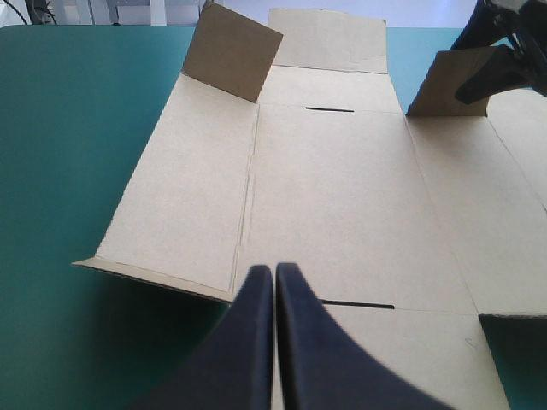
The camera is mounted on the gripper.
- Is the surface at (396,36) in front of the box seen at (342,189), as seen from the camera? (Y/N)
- N
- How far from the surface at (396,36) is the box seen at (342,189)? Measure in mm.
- Around 416mm.
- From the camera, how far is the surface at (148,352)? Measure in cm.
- Estimated at 27.7cm.
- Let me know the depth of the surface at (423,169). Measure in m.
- Approximately 0.442m.
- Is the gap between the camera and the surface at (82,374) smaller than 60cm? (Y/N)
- Y
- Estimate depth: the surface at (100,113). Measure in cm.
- Around 48.2cm.
